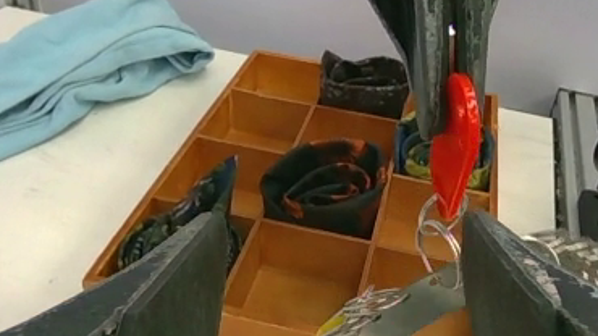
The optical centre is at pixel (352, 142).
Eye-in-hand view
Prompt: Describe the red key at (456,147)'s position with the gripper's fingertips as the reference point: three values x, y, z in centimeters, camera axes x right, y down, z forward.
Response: (2.7, -1.8, 0.3)

